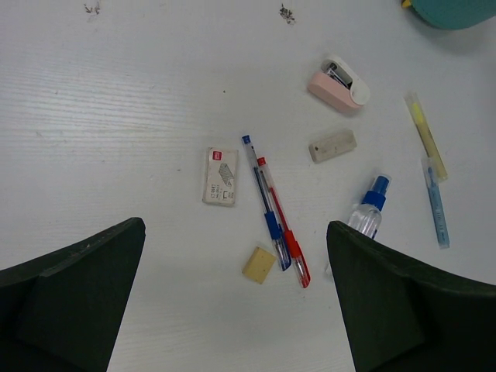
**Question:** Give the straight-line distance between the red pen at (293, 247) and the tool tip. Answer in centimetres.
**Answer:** 19.0

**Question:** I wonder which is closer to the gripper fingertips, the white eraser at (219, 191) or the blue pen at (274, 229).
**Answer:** white eraser

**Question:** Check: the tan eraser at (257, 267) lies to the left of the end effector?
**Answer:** Nope

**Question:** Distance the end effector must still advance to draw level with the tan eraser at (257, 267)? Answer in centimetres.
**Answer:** 5.5

